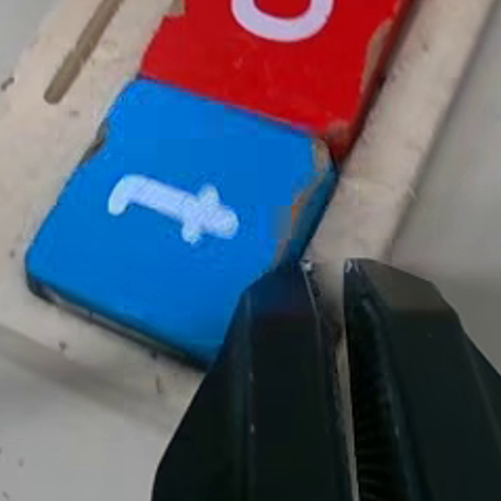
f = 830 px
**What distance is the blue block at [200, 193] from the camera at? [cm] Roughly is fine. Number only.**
11

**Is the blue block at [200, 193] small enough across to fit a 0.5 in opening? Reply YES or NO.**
NO

